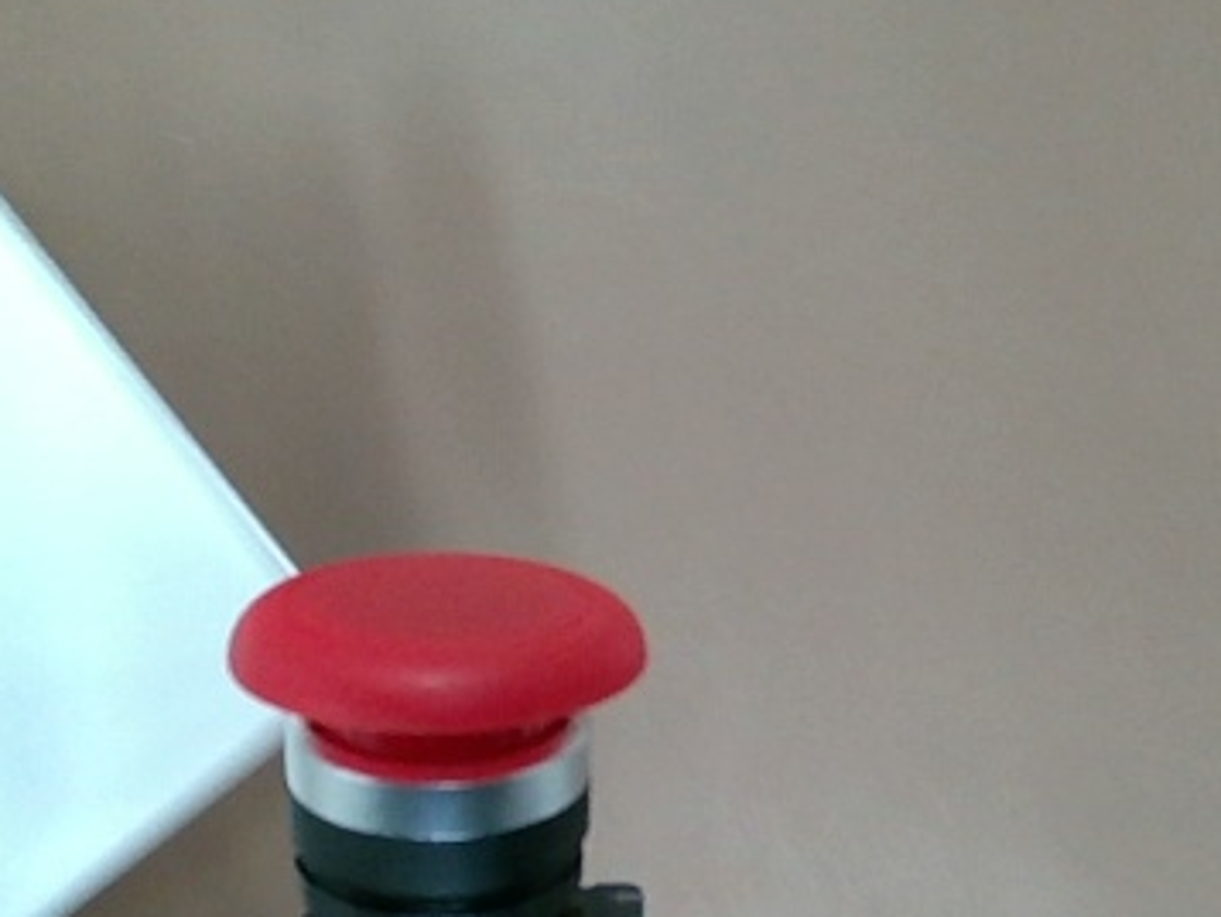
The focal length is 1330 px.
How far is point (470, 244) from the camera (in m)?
0.46
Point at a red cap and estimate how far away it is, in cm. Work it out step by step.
Location: (429, 665)
Edge pixels: (234, 668), (641, 668)
Size in pixels = 641 - 234 = 407 px
Physical size ~ 4.0 cm
Depth = focal length * physical size / size in pixels = 1330 * 4.0 / 407 = 13.1 cm
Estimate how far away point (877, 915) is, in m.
0.43
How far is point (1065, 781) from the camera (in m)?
0.43
